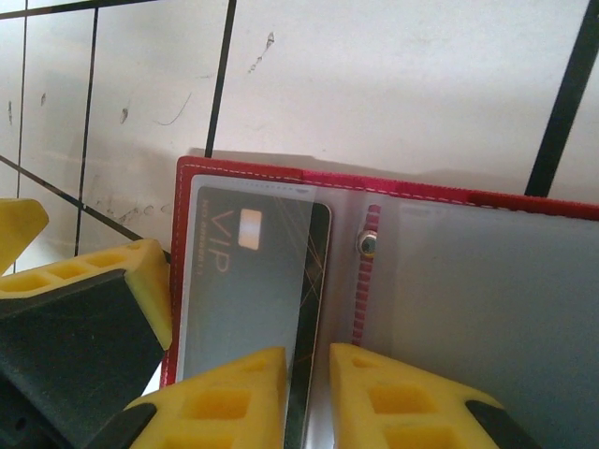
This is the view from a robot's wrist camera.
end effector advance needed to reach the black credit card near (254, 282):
0.8 inches
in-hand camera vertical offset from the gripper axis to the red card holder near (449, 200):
1.7 inches up
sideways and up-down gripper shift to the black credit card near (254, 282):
0.6 inches left, 0.4 inches up
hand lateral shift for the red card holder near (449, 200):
1.2 inches right
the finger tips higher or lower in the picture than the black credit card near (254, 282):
lower
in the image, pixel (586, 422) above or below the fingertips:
below
